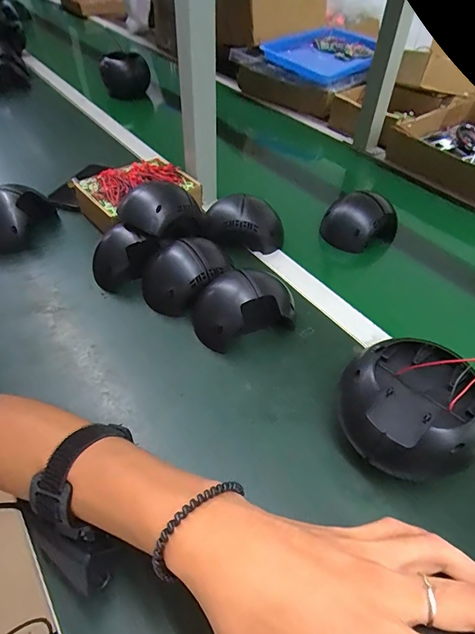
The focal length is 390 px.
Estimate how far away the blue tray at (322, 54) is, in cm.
107.9
